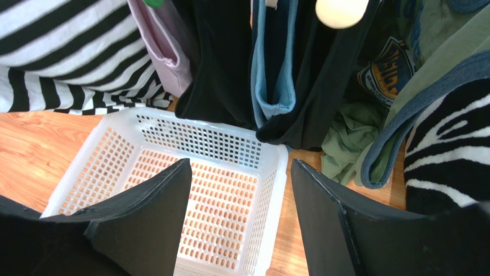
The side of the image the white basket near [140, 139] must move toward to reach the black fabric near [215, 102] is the right.
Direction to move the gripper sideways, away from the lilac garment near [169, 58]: right.
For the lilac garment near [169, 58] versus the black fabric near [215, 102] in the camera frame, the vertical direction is up.
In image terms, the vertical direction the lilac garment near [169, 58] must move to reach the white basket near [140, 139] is down.
